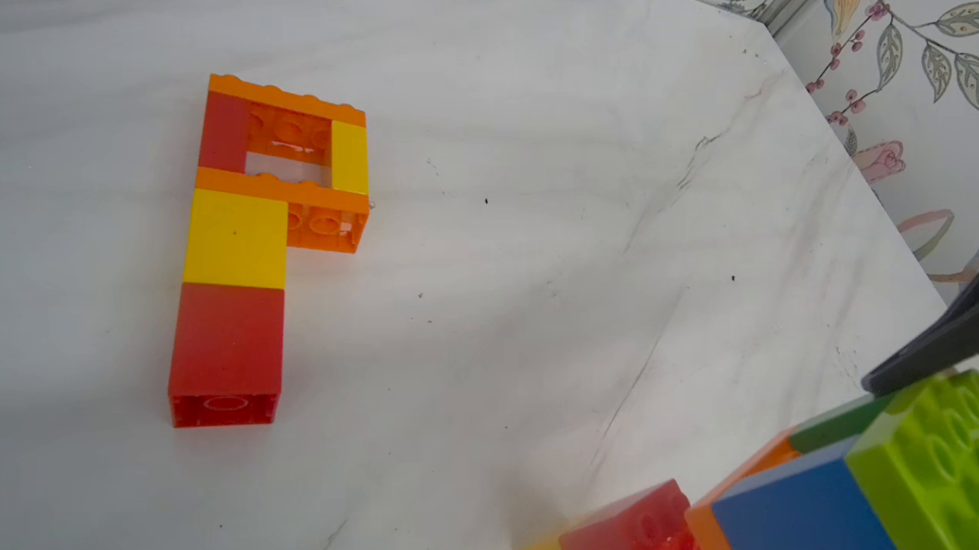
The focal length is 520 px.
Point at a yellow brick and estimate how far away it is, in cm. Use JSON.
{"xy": [240, 225], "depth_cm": 19.8}
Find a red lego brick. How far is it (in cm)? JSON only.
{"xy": [230, 319], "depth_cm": 18.1}
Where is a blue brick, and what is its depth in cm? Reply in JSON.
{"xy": [792, 515], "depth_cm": 11.5}
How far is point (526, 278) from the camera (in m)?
0.299
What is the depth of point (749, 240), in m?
0.442
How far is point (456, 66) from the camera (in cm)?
35.4
